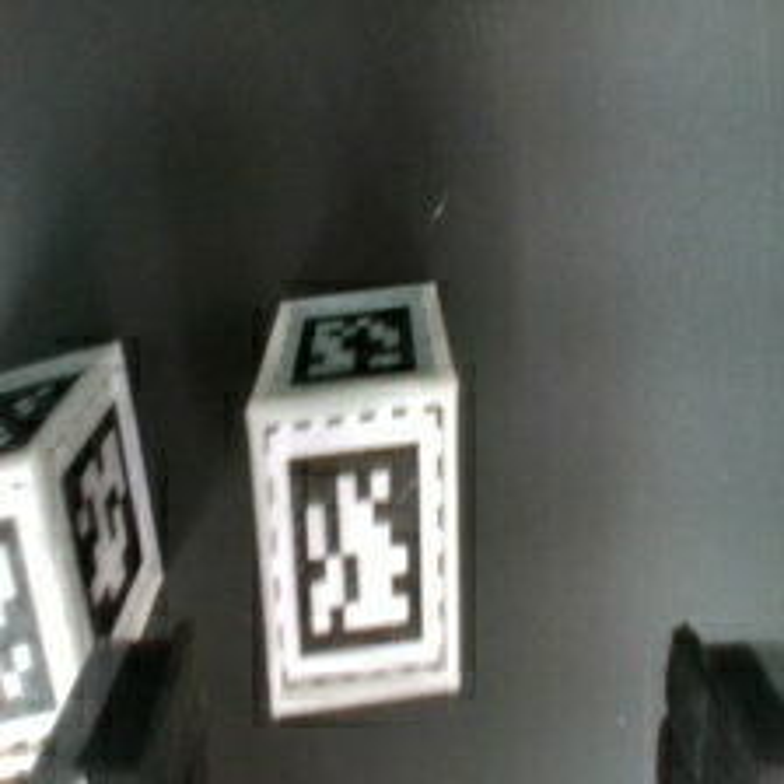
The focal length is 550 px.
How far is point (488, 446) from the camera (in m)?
0.117
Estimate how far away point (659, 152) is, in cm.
10.6
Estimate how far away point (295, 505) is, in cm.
8.4
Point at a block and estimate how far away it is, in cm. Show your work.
Location: (351, 411)
Edge pixels: (258, 508), (457, 493)
Span in the image = sqrt((457 - 258)^2 + (508 - 493)^2) = 200 px
Real span ≈ 3.0 cm
Distance from the camera = focal length * real span / span in the image = 550 * 3.0 / 200 = 8.2 cm
